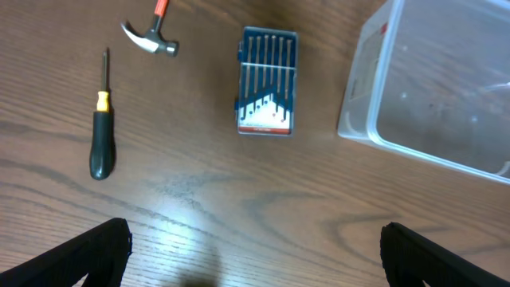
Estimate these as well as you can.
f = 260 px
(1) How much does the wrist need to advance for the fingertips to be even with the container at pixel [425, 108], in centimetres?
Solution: About 27.9 centimetres
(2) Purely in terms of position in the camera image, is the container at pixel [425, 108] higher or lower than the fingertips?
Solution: Higher
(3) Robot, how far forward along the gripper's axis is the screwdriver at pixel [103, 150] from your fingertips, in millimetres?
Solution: About 184 millimetres
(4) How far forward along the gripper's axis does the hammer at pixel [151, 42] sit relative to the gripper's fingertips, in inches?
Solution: About 10.0 inches
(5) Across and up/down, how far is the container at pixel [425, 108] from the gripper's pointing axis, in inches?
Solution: Right 9.4 inches, down 1.7 inches
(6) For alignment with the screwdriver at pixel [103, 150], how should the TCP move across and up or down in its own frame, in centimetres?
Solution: Left 17.1 centimetres, down 6.1 centimetres
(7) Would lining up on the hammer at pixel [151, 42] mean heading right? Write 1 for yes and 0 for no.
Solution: 0
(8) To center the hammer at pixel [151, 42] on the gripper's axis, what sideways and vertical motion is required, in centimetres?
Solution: Left 12.4 centimetres, up 4.6 centimetres
